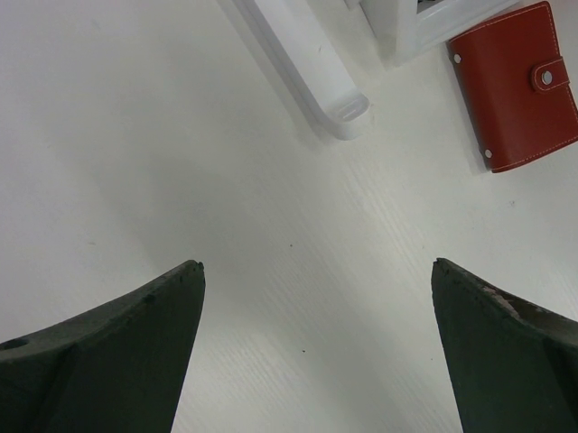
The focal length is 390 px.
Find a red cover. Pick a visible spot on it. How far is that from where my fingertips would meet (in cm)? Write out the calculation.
Where the fingertips would meet: pixel (316, 266), depth ≈ 14.9 cm
Red cover: pixel (505, 51), depth ≈ 26.8 cm
Ahead = object depth − fingertip depth = 26.8 − 14.9 = 11.9 cm
Right of the fingertips ≈ 12.9 cm
Down from the fingertips ≈ -13.3 cm
Total distance = √(ahead² + right² + down²) = √(11.9² + 12.9² + (-13.3)²) = 22.0 cm
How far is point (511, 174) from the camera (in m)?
0.305
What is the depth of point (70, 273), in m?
0.236
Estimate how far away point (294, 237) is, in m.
0.267
